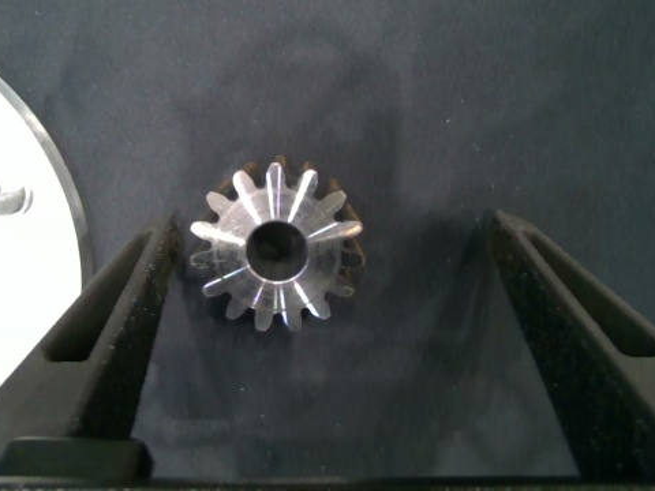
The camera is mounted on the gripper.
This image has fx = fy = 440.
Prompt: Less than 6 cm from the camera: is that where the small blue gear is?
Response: no small blue gear in view

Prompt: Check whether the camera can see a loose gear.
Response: yes

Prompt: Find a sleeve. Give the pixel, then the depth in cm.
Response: not in frame

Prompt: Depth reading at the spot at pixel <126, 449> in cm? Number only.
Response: 6.1

